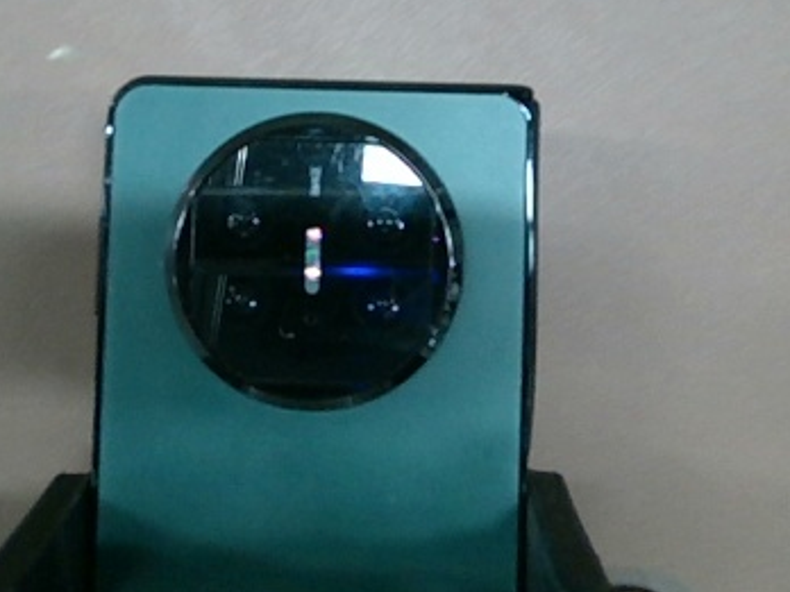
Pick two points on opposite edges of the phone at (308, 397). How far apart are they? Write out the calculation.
Actual size ≈ 6.7 cm
Opposite edges: (98, 392), (529, 404)
Size in pixels = √((529 - 98)² + (404 - 392)²) = 431 px
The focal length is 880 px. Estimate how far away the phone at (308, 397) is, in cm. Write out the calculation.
Depth = focal length × actual size / size in pixels = 880 × 6.7 / 431 = 13.7 cm
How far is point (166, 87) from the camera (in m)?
0.14
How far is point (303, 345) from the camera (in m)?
0.13
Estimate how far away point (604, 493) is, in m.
0.18
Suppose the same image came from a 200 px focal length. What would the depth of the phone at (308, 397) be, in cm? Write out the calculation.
Depth = focal length × actual size / size in pixels = 200 × 6.7 / 431 = 3.1 cm
